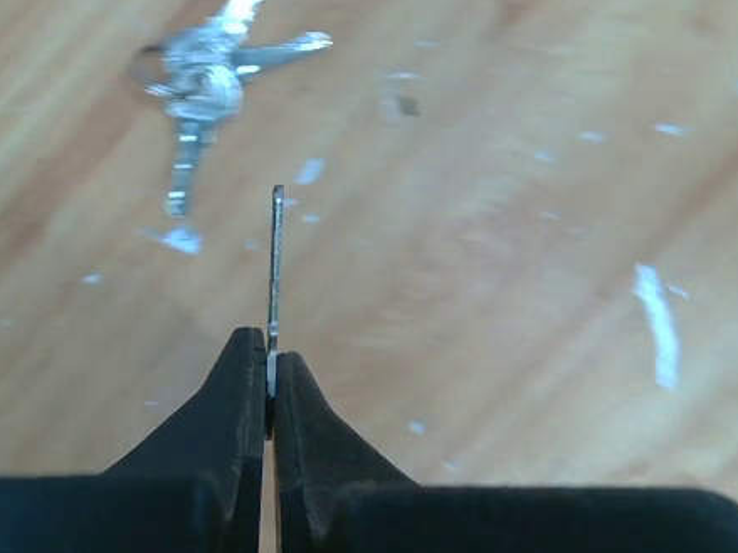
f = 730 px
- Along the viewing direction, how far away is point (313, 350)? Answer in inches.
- 8.2 in
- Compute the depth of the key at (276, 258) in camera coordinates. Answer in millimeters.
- 203 mm
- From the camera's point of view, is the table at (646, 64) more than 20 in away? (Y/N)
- N
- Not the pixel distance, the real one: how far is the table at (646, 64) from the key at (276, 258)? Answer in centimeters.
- 11.6 cm
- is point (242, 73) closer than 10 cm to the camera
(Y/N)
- N
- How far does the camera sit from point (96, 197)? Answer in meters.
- 0.202 m
